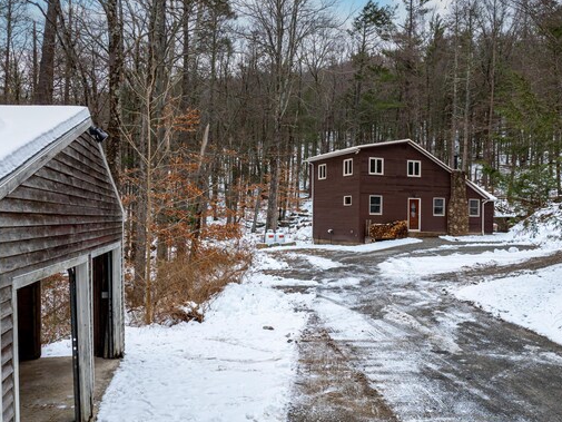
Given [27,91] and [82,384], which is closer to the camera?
[82,384]

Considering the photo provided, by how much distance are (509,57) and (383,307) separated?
26.7 meters

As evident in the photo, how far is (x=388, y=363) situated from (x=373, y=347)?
750 millimetres

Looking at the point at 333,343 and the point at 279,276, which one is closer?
the point at 333,343

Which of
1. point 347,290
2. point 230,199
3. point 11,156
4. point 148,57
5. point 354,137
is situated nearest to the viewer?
point 11,156

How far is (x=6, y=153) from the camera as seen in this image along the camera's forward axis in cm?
274

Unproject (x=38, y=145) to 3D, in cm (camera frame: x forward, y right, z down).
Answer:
(320, -187, -50)

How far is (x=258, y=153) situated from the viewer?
99.1 ft

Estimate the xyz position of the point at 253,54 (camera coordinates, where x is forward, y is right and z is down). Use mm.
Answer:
(24754, -1651, -9288)

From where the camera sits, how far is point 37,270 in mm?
3405

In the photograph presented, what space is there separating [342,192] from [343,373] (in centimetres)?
1845

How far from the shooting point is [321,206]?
25.6 m

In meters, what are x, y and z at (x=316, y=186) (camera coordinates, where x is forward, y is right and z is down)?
(26.25, 2.25, -1.53)

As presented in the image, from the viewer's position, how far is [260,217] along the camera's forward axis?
111 feet

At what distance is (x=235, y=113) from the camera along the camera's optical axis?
77.6ft

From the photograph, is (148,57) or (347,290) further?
(347,290)

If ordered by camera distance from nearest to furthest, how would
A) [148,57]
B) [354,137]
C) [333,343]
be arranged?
[333,343] → [148,57] → [354,137]

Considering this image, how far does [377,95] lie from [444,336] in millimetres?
28552

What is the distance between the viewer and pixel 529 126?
790cm

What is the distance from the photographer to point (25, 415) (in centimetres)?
485

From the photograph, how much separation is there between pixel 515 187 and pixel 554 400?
6.61 meters

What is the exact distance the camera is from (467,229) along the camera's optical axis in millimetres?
25471

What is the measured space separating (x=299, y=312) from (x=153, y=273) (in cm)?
420
